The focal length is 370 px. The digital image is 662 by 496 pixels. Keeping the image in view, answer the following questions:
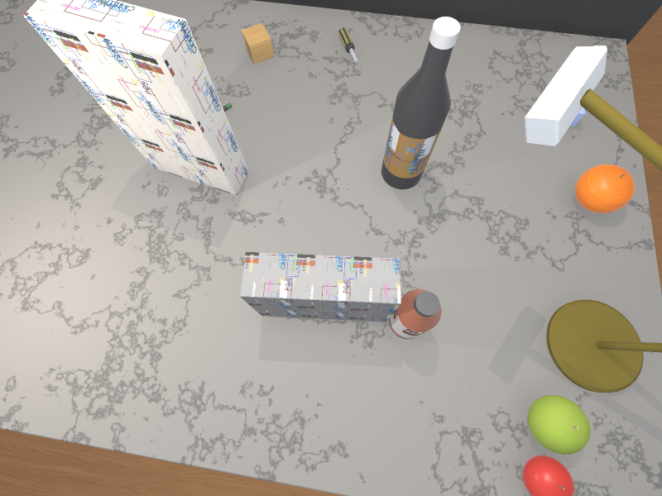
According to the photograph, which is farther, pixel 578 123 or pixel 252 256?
pixel 578 123

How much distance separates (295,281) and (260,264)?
0.170ft

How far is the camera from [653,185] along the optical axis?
144.3 cm

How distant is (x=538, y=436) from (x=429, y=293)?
0.256 m

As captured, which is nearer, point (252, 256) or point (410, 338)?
point (252, 256)

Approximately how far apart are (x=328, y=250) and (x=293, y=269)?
17.4cm

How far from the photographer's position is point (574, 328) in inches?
22.54

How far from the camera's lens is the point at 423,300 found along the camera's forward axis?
46.2 cm

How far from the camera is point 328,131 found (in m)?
0.725

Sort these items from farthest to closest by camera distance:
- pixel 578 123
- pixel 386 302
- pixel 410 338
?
pixel 578 123
pixel 410 338
pixel 386 302

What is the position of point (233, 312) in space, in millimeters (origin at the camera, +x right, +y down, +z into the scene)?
(-160, 105, 606)

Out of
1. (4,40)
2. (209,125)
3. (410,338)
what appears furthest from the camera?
(4,40)

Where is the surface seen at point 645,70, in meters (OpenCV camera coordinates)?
(1.392, -0.787, 1.637)

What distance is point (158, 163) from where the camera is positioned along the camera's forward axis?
2.202ft

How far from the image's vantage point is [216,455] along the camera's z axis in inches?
21.09

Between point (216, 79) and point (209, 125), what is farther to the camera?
point (216, 79)

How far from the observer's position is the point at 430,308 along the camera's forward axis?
458mm

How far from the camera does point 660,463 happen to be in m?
0.525

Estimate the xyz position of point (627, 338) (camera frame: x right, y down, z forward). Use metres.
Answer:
(0.455, 0.139, 0.566)

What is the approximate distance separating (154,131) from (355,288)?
387mm

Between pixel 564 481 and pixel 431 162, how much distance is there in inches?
20.65

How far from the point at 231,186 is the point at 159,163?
0.146 metres

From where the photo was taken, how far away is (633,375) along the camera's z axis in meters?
0.548
